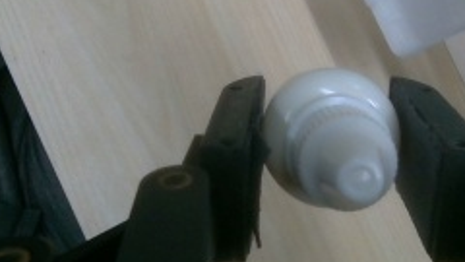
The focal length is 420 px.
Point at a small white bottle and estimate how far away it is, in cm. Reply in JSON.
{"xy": [330, 121], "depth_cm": 8.1}
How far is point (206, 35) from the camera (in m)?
0.220
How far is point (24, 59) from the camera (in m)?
0.219
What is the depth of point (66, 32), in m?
0.220
